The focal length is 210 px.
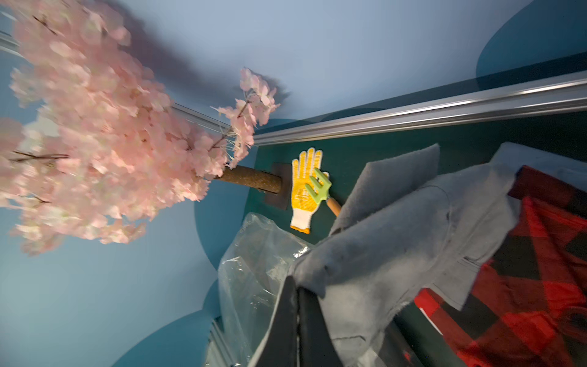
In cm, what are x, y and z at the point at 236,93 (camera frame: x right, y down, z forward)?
(-14.7, -20.2, 53.9)

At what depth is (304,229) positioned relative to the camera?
58.5 cm

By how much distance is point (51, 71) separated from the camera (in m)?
0.30

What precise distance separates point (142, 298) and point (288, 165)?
69.6cm

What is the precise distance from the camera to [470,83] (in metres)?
0.32

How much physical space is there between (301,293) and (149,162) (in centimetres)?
41.7

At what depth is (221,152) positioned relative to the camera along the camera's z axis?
49.6 cm

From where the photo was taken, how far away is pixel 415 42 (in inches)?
11.06

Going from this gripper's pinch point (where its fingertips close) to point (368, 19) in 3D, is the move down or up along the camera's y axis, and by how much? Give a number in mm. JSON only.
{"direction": "up", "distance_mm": 239}

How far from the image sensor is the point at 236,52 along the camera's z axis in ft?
1.25

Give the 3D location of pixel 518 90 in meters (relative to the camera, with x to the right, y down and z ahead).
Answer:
(0.276, -0.097, 0.250)

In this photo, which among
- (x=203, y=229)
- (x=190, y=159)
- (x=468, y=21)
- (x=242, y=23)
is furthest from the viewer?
(x=203, y=229)

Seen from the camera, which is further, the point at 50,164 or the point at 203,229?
the point at 203,229

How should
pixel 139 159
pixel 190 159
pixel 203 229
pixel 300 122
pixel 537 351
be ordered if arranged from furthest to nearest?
pixel 203 229, pixel 300 122, pixel 190 159, pixel 139 159, pixel 537 351

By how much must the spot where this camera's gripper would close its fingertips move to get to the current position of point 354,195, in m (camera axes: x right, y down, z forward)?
(0.034, -0.041, 0.021)

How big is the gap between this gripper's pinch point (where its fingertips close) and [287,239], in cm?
52.7

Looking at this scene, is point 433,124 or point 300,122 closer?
point 433,124

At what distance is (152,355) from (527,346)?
3.480 ft

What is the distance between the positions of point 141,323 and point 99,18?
2.896 ft

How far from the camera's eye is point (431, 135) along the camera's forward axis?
0.37 meters

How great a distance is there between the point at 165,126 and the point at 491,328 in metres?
0.56

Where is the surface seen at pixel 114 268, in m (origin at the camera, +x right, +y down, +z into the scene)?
(-0.604, 0.293, 0.697)

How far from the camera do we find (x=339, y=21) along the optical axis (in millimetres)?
277

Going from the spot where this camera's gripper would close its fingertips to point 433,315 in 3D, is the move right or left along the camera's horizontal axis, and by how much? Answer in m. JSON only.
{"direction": "right", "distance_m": 0.173}

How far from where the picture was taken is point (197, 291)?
861 mm

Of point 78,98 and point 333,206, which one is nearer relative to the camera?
point 78,98

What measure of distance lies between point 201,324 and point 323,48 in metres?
1.05
